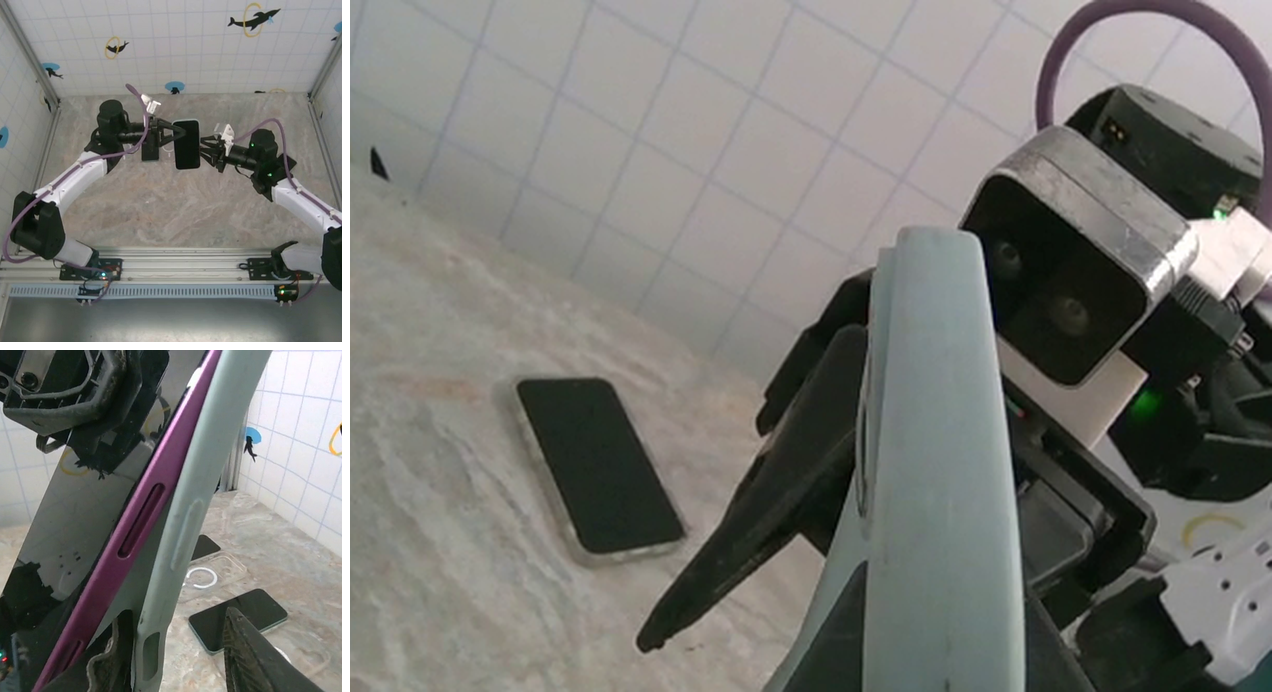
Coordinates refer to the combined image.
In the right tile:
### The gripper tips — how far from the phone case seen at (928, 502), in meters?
approx 0.028 m

